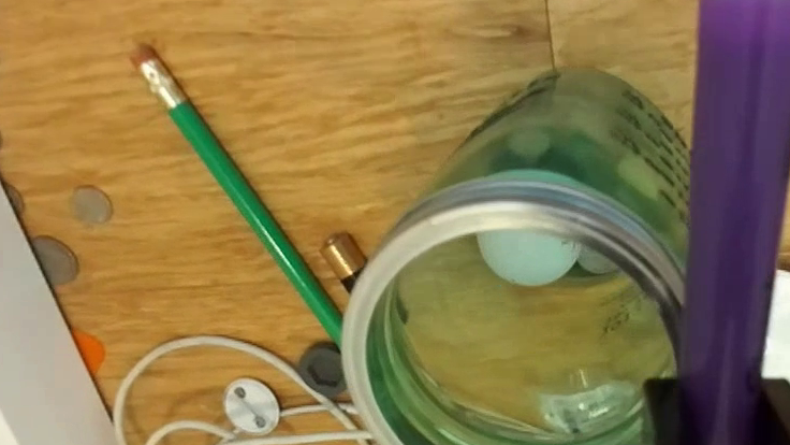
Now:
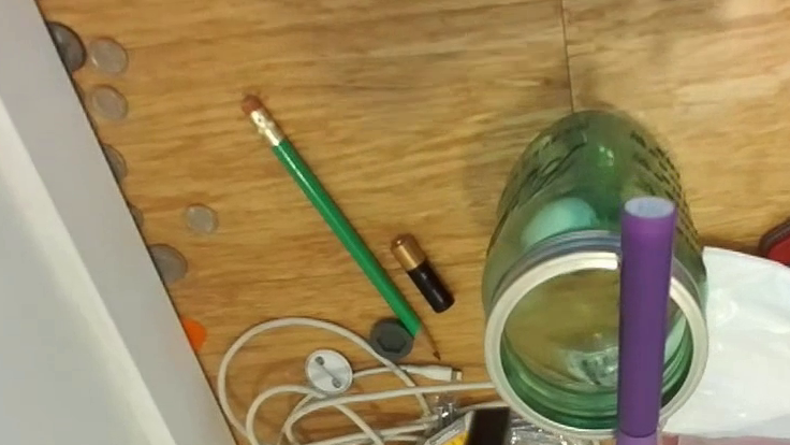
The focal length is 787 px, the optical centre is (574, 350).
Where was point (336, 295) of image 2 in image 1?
[259, 309]
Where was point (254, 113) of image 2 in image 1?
[145, 65]
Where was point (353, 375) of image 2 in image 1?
[281, 413]
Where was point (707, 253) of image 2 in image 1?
hidden
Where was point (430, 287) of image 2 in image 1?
hidden
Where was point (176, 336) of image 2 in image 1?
[64, 354]
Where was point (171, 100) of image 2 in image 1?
[49, 50]
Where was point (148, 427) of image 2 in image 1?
out of view
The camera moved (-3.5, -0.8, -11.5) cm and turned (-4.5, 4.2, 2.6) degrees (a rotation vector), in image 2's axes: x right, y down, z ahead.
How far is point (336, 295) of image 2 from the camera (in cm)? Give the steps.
Match in image 1: (259, 309)
Lens distortion: small
With the camera's turn undone = (259, 309) rotated by (4.5, -4.2, -2.6) degrees = (184, 261)
Disparity in x = 184 − 336 = -152 px
Pixels from centre = 184 − 574 = -390 px
Depth = (focal length × move right − pixels from centre × move ahead) / disparity = (787 × (-3.5) − (-390) × (-11.5)) / (-152) = (-2754.5 − 4485) / (-152) = -7239.5 / (-152) = 47.6 cm
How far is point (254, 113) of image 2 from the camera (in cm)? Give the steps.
Match in image 1: (145, 65)
Lens distortion: small
With the camera's turn undone = (145, 65) rotated by (4.5, -4.2, -2.6) degrees = (36, 1)
Disparity in x = 36 − 254 = -218 px
Pixels from centre = 36 − 574 = -538 px
Depth = (focal length × move right − pixels from centre × move ahead) / disparity = (787 × (-3.5) − (-538) × (-11.5)) / (-218) = (-2754.5 − 6187) / (-218) = -8941.5 / (-218) = 41.0 cm
